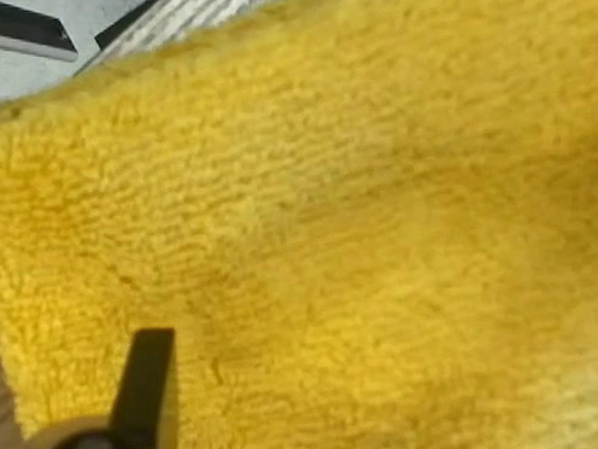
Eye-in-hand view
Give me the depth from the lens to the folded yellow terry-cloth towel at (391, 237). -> The camera is 16.2 cm from the folded yellow terry-cloth towel at (391, 237).
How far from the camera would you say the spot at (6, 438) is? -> About 19.7 cm.
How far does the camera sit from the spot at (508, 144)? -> Estimated at 15.6 cm.
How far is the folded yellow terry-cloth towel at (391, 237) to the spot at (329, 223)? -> About 1.1 cm.
